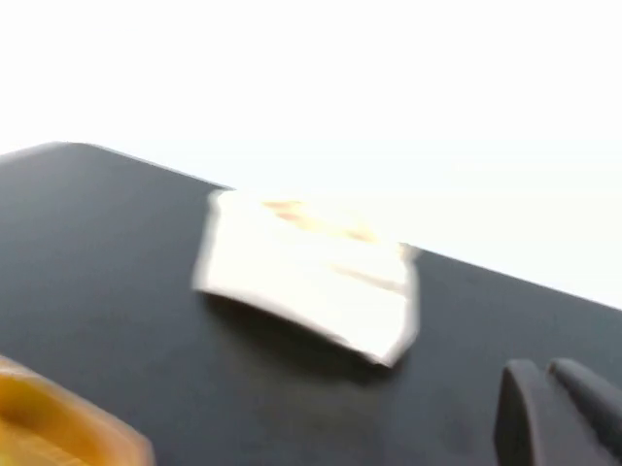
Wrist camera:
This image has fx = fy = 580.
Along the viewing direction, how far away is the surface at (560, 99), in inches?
approx. 21.1 inches
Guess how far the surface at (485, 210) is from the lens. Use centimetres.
approx. 61.0 centimetres
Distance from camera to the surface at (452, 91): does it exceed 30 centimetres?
yep
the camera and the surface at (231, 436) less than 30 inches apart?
yep
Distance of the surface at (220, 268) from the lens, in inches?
approx. 19.3 inches
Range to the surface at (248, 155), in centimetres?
approx. 71.2 centimetres
